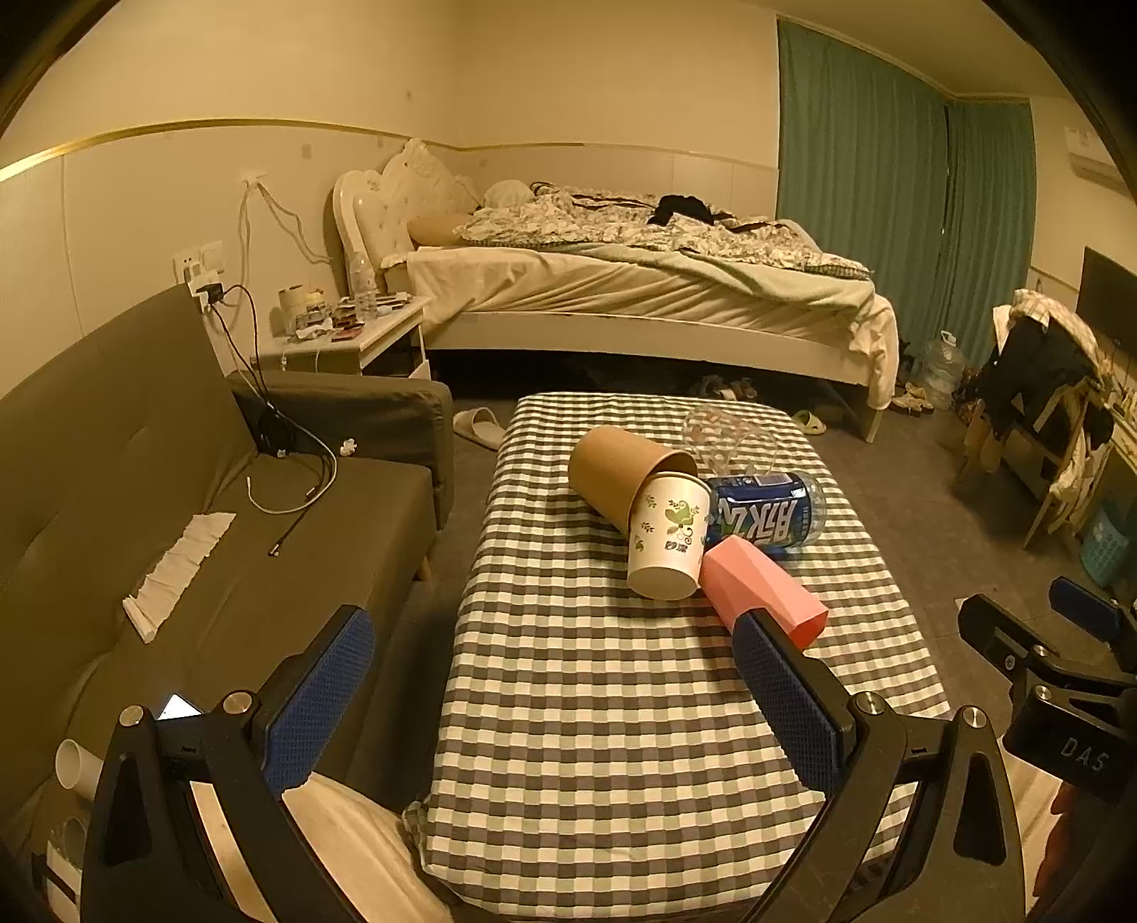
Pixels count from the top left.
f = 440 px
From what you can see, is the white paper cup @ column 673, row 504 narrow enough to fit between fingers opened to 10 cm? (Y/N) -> Y.
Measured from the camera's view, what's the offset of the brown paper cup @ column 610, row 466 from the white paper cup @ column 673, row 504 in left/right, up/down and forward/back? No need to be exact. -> Left 4 cm; up 3 cm; forward 4 cm.
